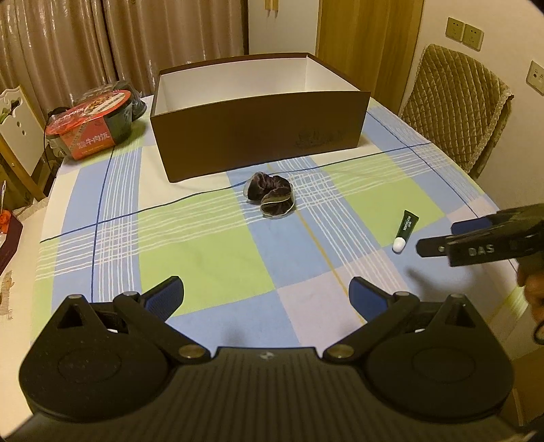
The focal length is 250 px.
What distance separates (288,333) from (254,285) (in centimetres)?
6.4

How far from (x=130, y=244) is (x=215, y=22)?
1.436m

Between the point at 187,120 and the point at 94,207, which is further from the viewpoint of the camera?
the point at 94,207

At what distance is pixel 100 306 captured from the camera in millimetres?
80

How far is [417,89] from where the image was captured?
0.800m

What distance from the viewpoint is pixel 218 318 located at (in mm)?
240

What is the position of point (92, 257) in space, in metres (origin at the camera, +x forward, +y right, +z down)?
(0.281, -0.236, 0.055)

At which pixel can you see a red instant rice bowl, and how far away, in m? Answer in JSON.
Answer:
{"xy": [90, 123], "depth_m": 0.364}

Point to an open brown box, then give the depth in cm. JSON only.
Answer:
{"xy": [261, 143], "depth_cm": 37.2}

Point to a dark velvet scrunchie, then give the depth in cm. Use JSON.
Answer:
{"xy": [271, 198], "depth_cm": 31.1}

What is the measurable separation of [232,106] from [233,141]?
0.187 ft

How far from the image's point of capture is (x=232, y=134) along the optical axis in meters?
0.344

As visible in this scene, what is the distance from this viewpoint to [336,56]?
2.411 ft

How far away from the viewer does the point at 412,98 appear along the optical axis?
840 mm

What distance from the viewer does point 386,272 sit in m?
0.272

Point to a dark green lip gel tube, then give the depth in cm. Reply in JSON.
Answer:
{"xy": [404, 230], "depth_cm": 29.7}

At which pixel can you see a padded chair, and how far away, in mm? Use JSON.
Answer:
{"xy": [458, 101], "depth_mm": 641}

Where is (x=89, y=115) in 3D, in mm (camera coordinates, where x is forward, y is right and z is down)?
(366, -337, -192)

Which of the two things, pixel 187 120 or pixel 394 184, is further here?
pixel 394 184

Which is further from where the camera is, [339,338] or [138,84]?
[138,84]

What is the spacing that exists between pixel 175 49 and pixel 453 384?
1664 millimetres

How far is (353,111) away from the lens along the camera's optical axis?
373mm
